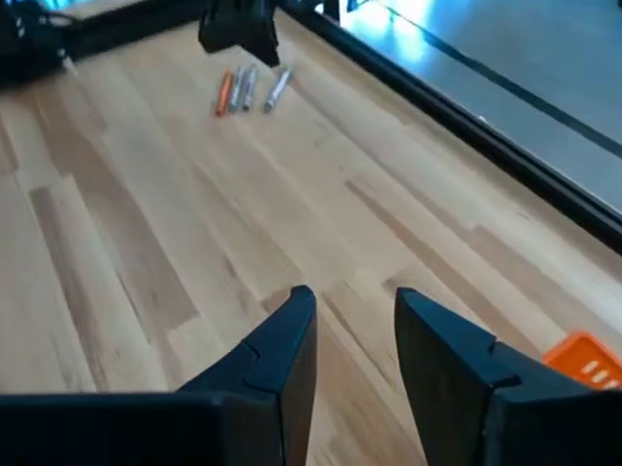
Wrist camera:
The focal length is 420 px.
Query: Tell me the distance from the viewpoint to the point at column 17, row 232.
A. 40 cm B. 26 cm
Result: A
Query: How far is the point at column 150, row 386 to the point at column 578, row 31?
A. 126 cm B. 273 cm
Result: B
Query: Tell me the distance from the viewpoint to the point at column 185, row 244.
A. 153 cm B. 96 cm C. 61 cm D. 38 cm
Result: D
